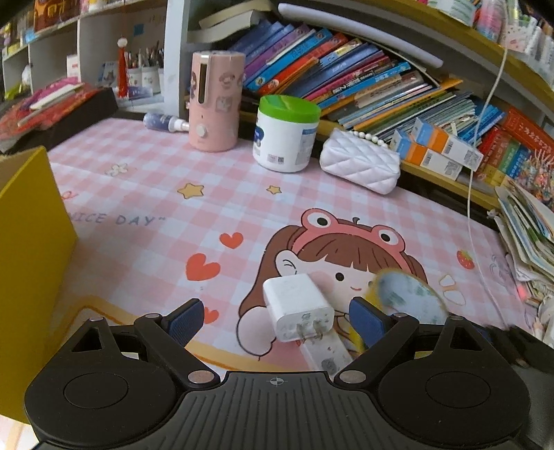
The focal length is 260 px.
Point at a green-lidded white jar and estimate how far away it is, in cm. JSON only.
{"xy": [285, 134], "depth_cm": 33.4}
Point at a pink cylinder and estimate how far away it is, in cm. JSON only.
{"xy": [215, 100], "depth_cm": 33.5}
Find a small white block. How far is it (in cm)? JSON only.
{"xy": [328, 353], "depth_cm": 18.3}
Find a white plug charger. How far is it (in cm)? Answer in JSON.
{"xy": [297, 311], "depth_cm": 17.6}
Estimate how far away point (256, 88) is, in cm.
45.9
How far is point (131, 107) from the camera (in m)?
0.528
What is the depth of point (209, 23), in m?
0.351
